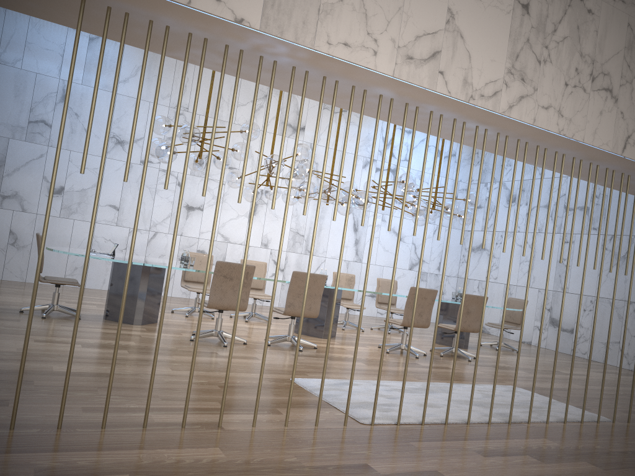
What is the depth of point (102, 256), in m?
6.694
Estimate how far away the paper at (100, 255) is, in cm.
689.6
